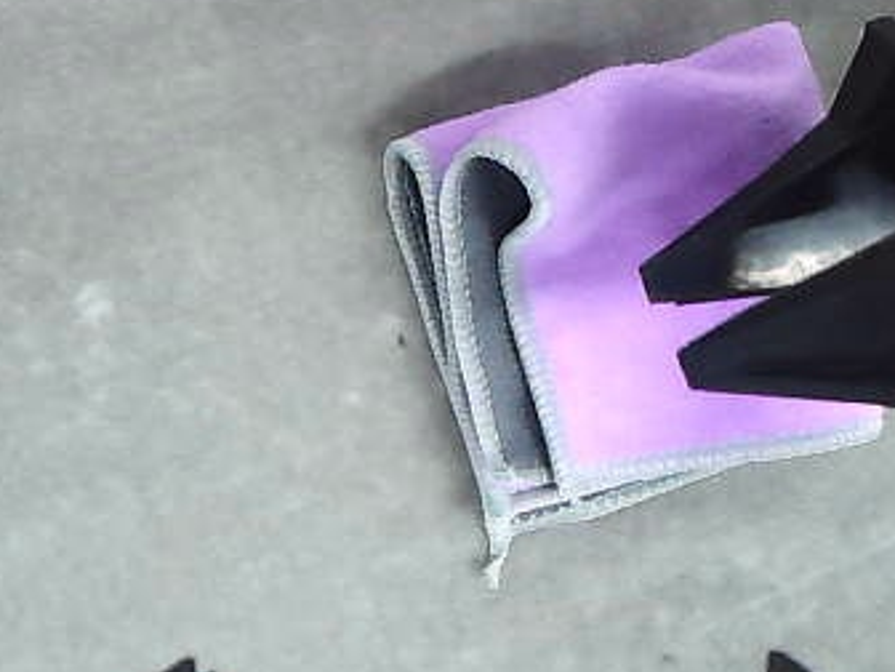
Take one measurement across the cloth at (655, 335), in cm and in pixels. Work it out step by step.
Actual span ≈ 11.9 cm
Opposite edges: (584, 78), (696, 479)
Span in the image = √((696 - 584)² + (479 - 78)²) = 416 px
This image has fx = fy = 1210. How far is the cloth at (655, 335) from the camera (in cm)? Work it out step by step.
Depth = focal length × actual span / span in the image = 1210 × 11.9 / 416 = 34.6 cm
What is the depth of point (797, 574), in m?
0.373
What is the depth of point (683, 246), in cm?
26.8
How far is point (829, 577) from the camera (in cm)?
37.7
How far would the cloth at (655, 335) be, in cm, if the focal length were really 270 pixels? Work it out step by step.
Depth = focal length × actual span / span in the image = 270 × 11.9 / 416 = 7.7 cm
